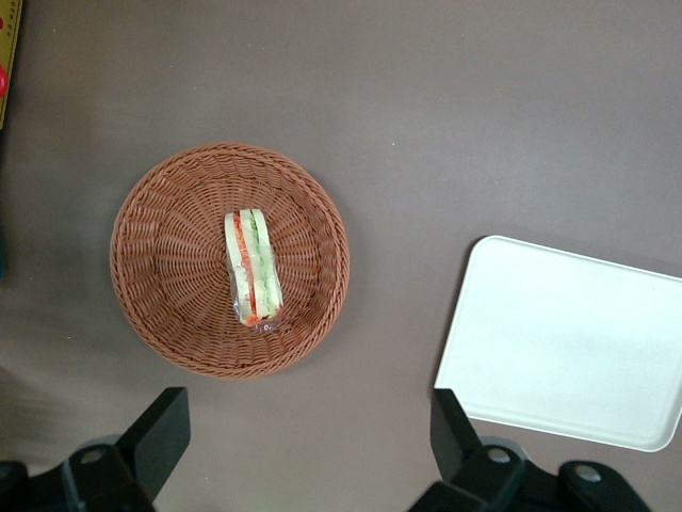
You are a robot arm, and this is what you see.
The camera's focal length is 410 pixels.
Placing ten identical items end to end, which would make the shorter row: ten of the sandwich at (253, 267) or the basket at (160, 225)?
the sandwich
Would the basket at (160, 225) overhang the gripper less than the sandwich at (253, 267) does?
no
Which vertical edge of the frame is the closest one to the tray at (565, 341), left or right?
right
